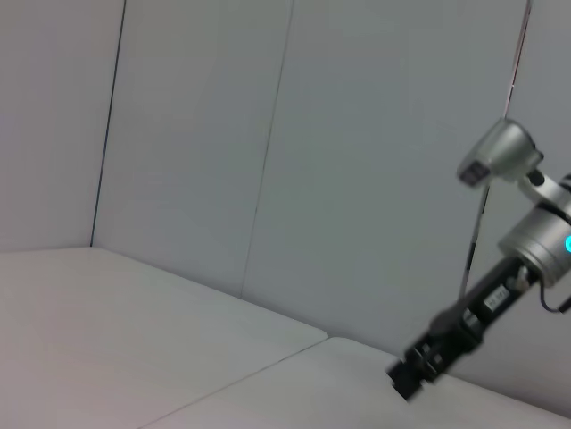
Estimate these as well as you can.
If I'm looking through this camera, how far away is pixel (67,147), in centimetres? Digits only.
103.8
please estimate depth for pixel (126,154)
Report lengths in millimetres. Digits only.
1077
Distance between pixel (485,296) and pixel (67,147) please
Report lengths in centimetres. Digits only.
82.5
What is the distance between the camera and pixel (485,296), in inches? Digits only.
19.6
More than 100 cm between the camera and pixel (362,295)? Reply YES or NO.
NO.
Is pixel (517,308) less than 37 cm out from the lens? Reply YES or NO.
NO.
